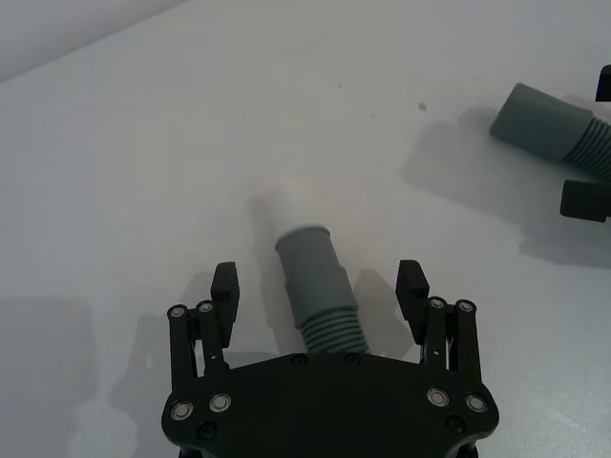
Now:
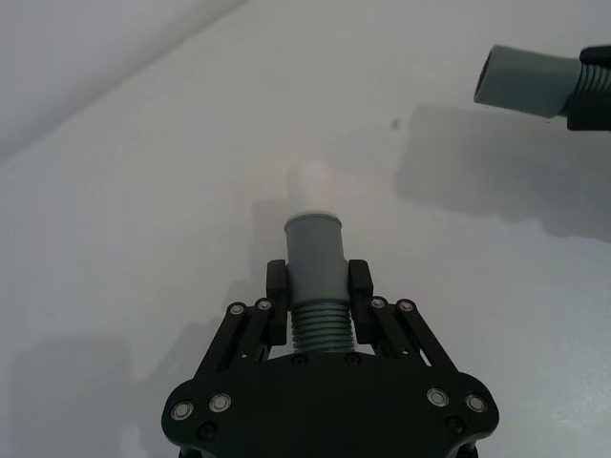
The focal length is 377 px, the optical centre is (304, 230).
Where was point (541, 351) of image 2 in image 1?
[549, 350]
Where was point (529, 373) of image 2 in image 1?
[535, 370]
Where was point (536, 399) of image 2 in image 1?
[539, 396]
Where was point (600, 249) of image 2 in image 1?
out of view
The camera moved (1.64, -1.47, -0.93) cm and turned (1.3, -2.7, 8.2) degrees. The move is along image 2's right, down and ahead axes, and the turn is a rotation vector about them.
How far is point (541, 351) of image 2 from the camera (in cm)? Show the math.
In image 1: (549, 350)
Lens distortion: small
With the camera's turn undone = (549, 350) rotated by (-1.3, 2.7, -8.2) degrees = (593, 325)
Shift in x = 593 - 541 = 52 px
Pixels from centre = 593 - 304 = 289 px
Depth = (focal length * move right - pixels from centre * move ahead) / shift = (377 * 1.64 - 289 * (-0.93)) / 52 = (618.28 - (-268.77)) / 52 = 887.05 / 52 = 17.1 cm
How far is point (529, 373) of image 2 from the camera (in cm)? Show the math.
In image 1: (535, 370)
Lens distortion: small
With the camera's turn undone = (535, 370) rotated by (-1.3, 2.7, -8.2) degrees = (581, 347)
Shift in x = 581 - 529 = 52 px
Pixels from centre = 581 - 304 = 277 px
Depth = (focal length * move right - pixels from centre * move ahead) / shift = (377 * 1.64 - 277 * (-0.93)) / 52 = (618.28 - (-257.61)) / 52 = 875.89 / 52 = 16.8 cm
